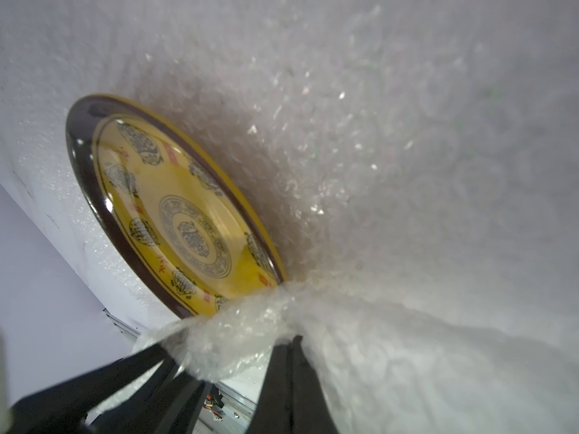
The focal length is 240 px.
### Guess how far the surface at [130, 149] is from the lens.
127 millimetres

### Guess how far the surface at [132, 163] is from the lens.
134 millimetres

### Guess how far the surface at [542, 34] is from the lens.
45 millimetres

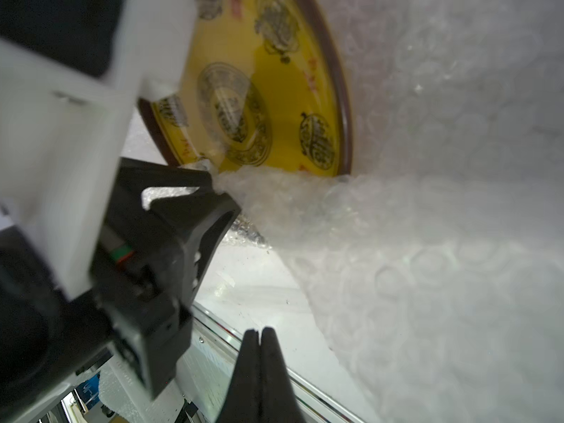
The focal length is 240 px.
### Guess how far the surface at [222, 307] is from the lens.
286 millimetres

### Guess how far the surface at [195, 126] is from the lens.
159 millimetres

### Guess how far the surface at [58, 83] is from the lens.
48 millimetres

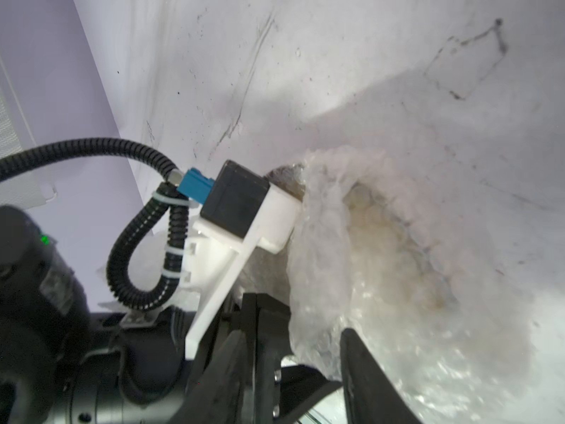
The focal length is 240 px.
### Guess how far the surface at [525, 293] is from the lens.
96 millimetres

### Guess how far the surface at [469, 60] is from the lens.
87 millimetres

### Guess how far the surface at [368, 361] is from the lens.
74 millimetres

